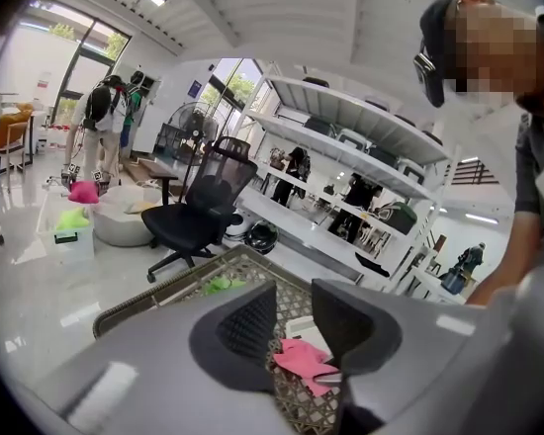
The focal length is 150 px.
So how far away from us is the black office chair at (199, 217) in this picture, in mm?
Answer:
about 1136 millimetres
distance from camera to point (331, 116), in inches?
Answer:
about 52 inches
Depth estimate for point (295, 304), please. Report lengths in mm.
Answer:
about 501 millimetres
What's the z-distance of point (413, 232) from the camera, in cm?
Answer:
about 111 centimetres
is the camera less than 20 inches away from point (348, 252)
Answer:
no
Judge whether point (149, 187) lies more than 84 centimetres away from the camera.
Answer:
yes
